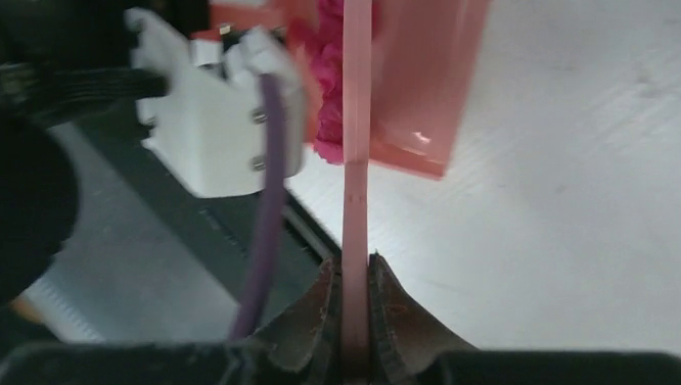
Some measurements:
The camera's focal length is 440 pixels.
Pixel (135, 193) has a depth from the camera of 46.8 centimeters.
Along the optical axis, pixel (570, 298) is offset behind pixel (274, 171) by 16.9 centimeters.
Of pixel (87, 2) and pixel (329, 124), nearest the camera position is pixel (87, 2).
